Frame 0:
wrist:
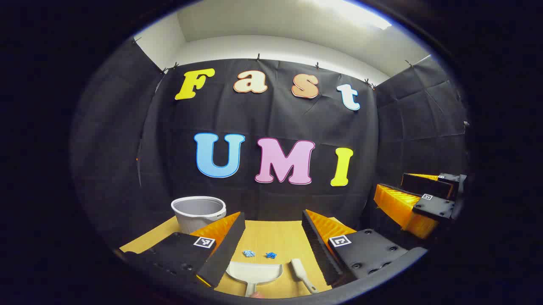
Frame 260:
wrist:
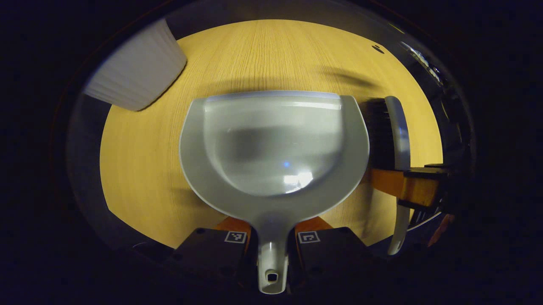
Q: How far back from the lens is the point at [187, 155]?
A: About 0.124 metres.
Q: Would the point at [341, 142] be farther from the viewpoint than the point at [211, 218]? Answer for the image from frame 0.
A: Yes.
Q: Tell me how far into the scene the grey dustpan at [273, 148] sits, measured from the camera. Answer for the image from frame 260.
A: About 0.148 metres.
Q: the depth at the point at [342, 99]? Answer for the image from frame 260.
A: About 0.143 metres.
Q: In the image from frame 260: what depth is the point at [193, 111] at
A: About 0.136 metres.
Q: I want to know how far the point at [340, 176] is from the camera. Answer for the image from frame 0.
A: About 0.823 metres.
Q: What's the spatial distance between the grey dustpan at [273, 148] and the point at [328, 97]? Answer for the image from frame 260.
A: About 0.100 metres.
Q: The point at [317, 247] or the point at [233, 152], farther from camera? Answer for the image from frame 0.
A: The point at [233, 152].
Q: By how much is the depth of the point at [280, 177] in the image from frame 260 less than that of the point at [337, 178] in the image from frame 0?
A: 0.677 metres.
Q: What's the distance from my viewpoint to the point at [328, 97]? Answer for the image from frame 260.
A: About 0.143 metres.
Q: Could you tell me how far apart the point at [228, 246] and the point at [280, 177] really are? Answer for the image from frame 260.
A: About 0.097 metres.
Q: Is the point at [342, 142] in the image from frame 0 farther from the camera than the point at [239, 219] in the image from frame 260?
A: Yes.
